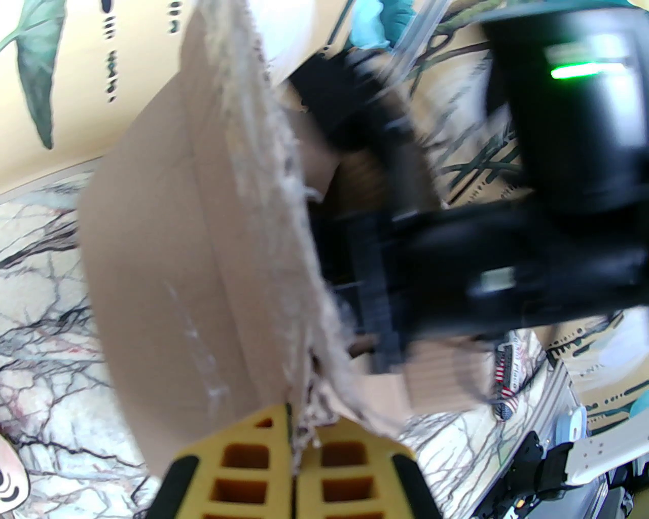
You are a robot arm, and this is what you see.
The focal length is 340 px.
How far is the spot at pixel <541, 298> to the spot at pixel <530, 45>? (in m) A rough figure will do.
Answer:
0.09
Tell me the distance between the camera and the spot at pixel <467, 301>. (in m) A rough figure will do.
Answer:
0.11
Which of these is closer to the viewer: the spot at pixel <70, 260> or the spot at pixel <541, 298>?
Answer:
spot at pixel <541, 298>
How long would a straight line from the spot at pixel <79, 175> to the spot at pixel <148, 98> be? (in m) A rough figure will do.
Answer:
0.15
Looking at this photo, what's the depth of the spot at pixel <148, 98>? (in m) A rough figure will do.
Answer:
0.41
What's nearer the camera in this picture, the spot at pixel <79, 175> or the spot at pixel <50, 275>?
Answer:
spot at pixel <50, 275>
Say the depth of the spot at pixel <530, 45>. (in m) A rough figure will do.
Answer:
0.06
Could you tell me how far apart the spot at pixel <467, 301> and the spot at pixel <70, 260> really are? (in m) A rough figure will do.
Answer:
0.40
